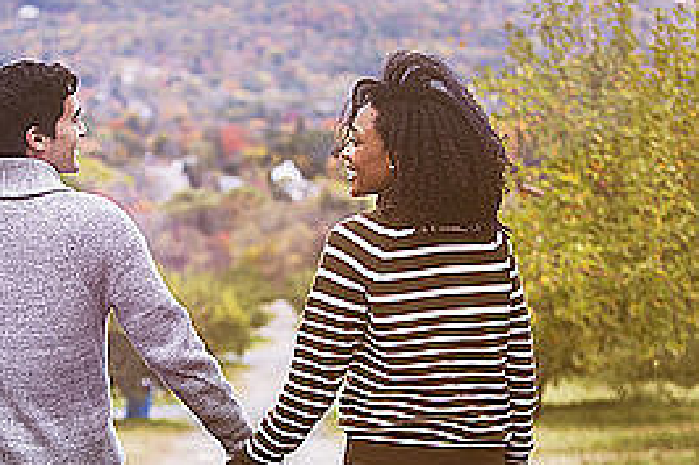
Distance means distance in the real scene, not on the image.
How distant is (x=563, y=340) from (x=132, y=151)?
177ft

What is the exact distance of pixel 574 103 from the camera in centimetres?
2041

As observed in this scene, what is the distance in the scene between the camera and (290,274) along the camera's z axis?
60.5 meters

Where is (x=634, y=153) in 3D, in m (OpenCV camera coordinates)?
(2.63, -0.72, 18.32)

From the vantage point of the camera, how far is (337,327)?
510 centimetres

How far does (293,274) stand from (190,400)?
52640mm

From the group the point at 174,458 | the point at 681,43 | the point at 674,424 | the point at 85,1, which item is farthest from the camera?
the point at 85,1

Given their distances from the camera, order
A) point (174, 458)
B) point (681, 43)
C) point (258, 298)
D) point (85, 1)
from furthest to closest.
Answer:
point (85, 1)
point (258, 298)
point (174, 458)
point (681, 43)

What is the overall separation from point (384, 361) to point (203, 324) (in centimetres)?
3403

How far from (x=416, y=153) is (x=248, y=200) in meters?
71.9

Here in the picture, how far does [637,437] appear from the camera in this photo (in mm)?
30069

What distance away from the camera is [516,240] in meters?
18.8

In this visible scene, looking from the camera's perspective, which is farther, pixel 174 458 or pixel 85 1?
pixel 85 1

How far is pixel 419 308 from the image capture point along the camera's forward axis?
200 inches

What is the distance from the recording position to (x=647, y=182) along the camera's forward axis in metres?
17.8

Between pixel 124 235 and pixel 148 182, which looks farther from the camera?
pixel 148 182

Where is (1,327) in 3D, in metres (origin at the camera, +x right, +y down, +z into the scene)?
(-0.91, 0.24, 4.99)

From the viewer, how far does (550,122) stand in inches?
800

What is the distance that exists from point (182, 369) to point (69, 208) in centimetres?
52

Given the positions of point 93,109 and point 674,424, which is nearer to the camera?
point 674,424

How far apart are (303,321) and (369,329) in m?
0.18

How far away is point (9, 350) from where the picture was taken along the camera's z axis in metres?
4.99

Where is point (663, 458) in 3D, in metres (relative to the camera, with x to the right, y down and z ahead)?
(4.01, 2.90, 25.11)
